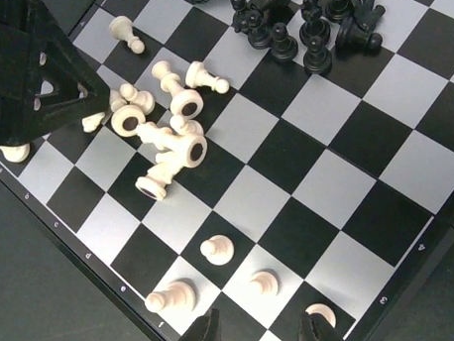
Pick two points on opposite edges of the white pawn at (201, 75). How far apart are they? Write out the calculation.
True size ≈ 2.4 cm
Edges: (186, 72), (227, 81)
Size in pixels = √((227 − 186)² + (81 − 72)²) = 42 px
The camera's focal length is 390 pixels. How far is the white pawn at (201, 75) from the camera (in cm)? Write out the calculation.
Depth = focal length × true size ÷ size in pixels = 390 × 2.4 ÷ 42 = 22.3 cm
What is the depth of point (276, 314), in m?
0.198
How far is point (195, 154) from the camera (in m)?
0.216
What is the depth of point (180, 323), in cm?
20.9
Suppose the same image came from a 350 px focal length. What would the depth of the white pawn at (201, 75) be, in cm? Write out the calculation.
Depth = focal length × true size ÷ size in pixels = 350 × 2.4 ÷ 42 = 20.0 cm
